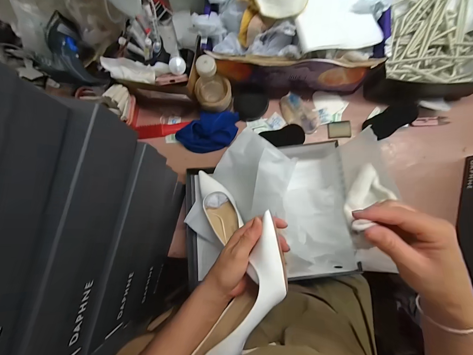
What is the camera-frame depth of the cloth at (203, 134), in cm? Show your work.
Edge pixels: (175, 133), (237, 131)
Real span across the view ≈ 16.6 cm
Span in pixels = √((237 - 175)² + (133 - 131)²) = 62 px
Focal length ≈ 220 px
Depth = focal length × real span / span in pixels = 220 × 16.6 / 62 = 58.9 cm
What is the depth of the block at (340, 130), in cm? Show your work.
Edge pixels: (327, 129), (351, 129)
Real span across the view ≈ 6.3 cm
Span in pixels = 351 - 327 = 24 px
Depth = focal length × real span / span in pixels = 220 × 6.3 / 24 = 57.8 cm
